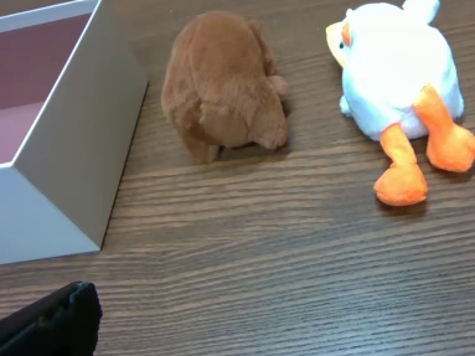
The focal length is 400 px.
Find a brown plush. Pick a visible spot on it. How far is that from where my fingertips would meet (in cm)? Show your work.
Where the fingertips would meet: at (283, 306), depth ≈ 9.5 cm
Brown plush: at (222, 93), depth ≈ 26.2 cm
Forward = object depth - fingertip depth = 26.2 - 9.5 = 16.7 cm
Right of the fingertips ≈ -4.0 cm
Down from the fingertips ≈ -7.7 cm
Total distance = sqrt(forward^2 + right^2 + down^2) = sqrt(16.7^2 + (-4.0)^2 + (-7.7)^2) = 18.8 cm
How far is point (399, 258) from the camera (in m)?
0.231
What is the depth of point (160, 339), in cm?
22.5
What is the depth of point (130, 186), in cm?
30.9
